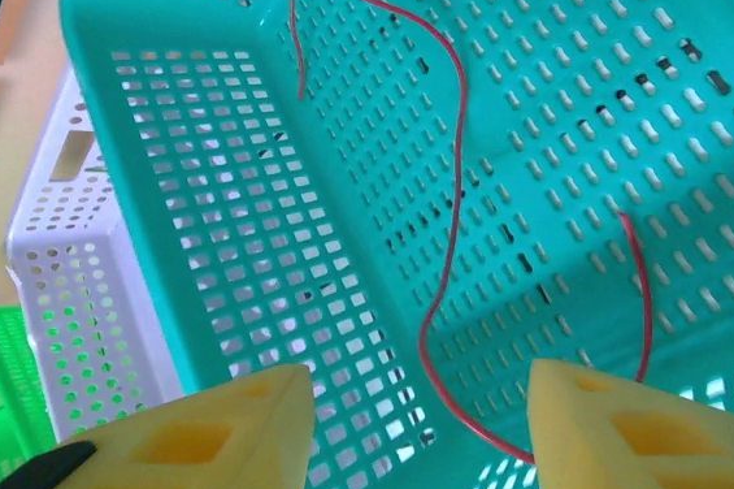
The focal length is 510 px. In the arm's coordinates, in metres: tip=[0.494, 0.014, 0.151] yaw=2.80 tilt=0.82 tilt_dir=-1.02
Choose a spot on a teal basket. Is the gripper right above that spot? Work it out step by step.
Teal basket: pixel (633, 25)
Where the gripper would land: (641, 288)
Error right in the picture ~ 0.002 m
Error up in the picture ~ 0.097 m
Picture right, in the arm's axes = (cos(yaw), sin(yaw)) = (cos(2.80), sin(2.80)) = (-0.942, 0.335)
Picture up, in the arm's axes = (-sin(yaw), cos(yaw)) = (-0.335, -0.942)
Move = error right * picture right + error up * picture up = 0.002 * (-0.942, 0.335) + 0.097 * (-0.335, -0.942) = (-0.034, -0.091) m
Target = tip + move = (0.494, 0.014) + (-0.034, -0.091) = (0.460, -0.077) m
Distance to move = sqrt((-0.034)**2 + (-0.091)**2) = 0.097 m
Lined up (within 0.02 m)? 0.097 >= 0.02, so no
